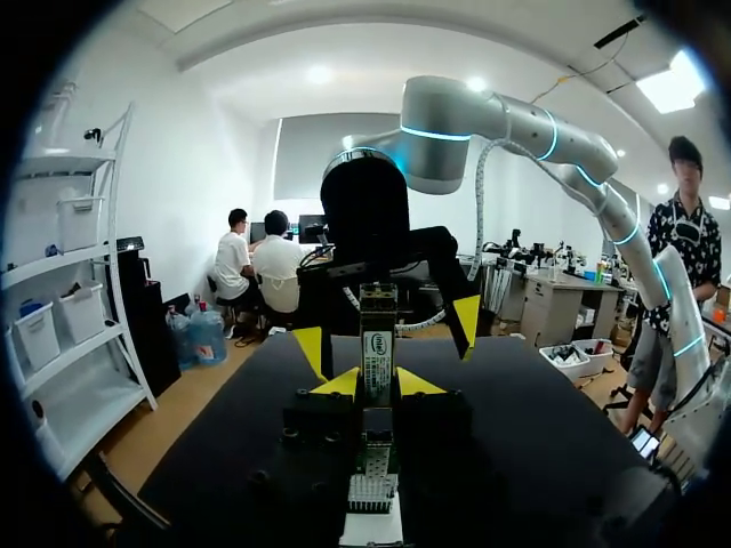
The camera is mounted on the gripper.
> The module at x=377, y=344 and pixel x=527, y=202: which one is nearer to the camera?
the module at x=377, y=344
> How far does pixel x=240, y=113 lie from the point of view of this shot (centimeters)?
Depth: 212.5 centimeters.
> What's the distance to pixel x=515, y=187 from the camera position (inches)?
Depth: 100.9 inches.
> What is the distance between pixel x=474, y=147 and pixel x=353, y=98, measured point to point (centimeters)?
roughly 161.6 centimeters
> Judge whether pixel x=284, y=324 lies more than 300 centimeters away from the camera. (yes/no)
No
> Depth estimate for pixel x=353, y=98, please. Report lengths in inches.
About 87.6 inches from the camera.
